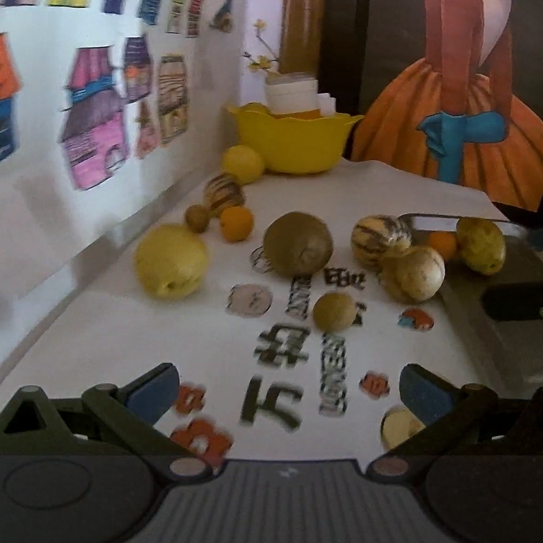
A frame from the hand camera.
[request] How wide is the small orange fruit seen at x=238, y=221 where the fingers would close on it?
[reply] About 3.2cm
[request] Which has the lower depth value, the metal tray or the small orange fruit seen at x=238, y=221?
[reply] The metal tray
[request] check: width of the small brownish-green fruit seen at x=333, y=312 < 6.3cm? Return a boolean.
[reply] True
